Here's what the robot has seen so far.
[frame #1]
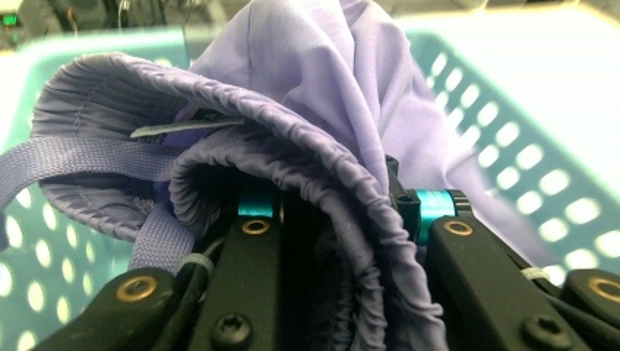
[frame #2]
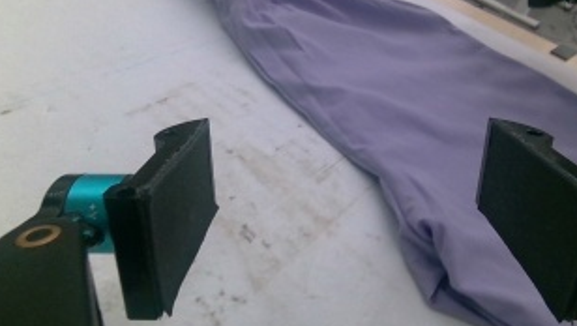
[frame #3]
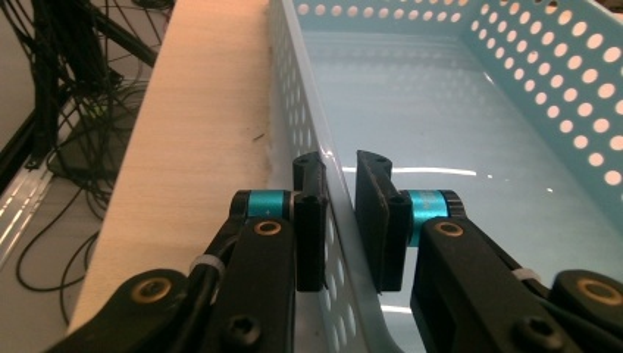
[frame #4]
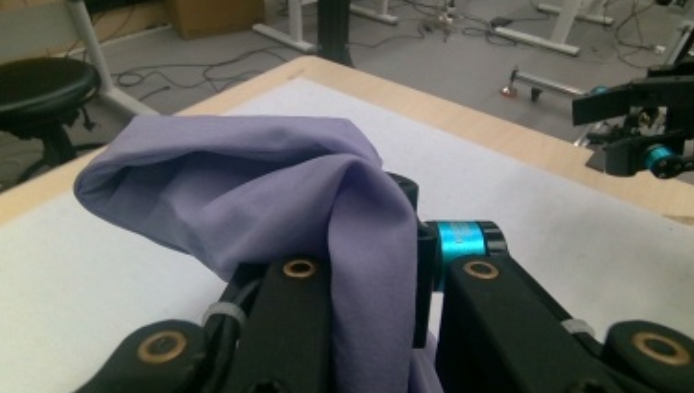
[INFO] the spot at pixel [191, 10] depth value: 2245 millimetres
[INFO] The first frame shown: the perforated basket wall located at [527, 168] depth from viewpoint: 150 millimetres
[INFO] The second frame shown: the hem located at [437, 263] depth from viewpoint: 183 millimetres
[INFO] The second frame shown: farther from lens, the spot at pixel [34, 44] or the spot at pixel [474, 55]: the spot at pixel [474, 55]
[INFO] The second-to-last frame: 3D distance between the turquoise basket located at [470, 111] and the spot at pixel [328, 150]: 207 millimetres
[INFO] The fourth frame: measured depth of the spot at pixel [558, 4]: 2916 millimetres
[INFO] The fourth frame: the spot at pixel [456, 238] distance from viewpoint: 88 millimetres
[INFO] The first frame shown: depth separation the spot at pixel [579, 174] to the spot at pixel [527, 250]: 23 millimetres
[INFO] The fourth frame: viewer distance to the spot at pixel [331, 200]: 81 millimetres
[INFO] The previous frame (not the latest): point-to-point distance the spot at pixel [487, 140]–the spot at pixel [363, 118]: 99 millimetres
